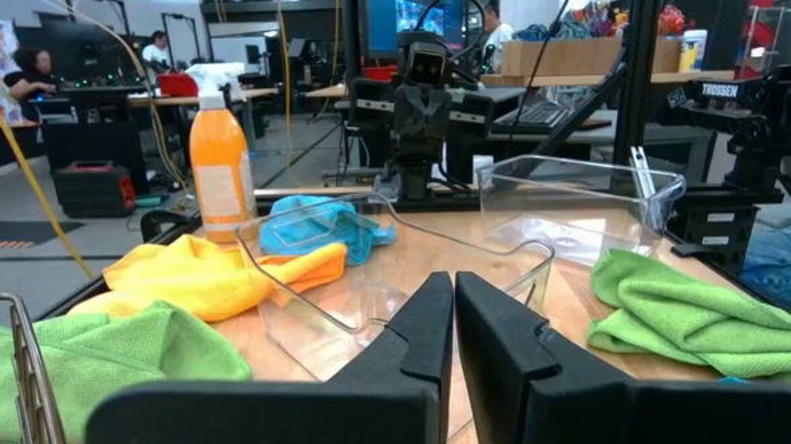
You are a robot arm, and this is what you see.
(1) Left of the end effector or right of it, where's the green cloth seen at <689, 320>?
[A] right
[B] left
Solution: [A] right
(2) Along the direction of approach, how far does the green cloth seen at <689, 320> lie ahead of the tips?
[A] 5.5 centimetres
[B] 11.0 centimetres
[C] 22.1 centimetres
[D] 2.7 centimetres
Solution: [C] 22.1 centimetres
